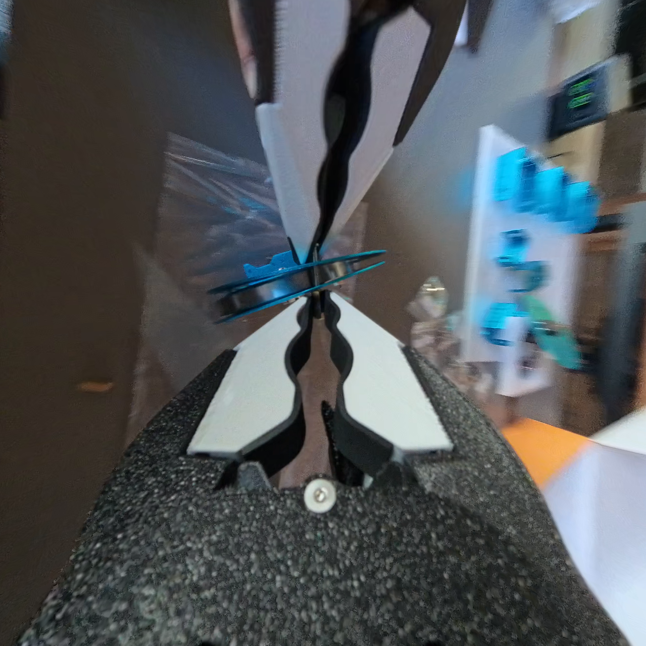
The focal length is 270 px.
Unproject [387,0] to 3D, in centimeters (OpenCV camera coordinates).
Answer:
(2.3, -11.6, 9.7)

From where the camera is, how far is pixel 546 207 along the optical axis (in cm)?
40.0

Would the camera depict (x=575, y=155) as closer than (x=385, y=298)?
No

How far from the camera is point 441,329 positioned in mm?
345

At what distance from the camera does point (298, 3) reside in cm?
8.4

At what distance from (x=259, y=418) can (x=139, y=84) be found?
243 millimetres

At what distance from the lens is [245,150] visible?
0.719 feet

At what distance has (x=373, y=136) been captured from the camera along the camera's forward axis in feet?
0.378

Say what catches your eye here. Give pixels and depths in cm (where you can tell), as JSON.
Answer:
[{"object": "dark screen", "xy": [576, 101], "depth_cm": 41.8}, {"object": "clear plastic bag", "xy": [216, 195]}, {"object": "plates", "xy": [297, 279], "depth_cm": 13.1}, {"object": "blue bracket", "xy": [269, 267]}]

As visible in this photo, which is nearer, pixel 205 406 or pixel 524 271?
pixel 205 406

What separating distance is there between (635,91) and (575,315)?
1.543 m

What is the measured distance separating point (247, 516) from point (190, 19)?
302 millimetres

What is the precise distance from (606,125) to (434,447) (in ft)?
12.171

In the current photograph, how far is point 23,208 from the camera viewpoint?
16.3cm

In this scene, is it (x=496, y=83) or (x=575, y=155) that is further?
(x=575, y=155)

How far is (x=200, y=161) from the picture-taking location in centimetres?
20.5

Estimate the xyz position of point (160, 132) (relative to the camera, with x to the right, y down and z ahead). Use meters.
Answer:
(-0.115, -0.135, 0.192)

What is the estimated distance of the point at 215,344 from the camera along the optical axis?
8.73 inches
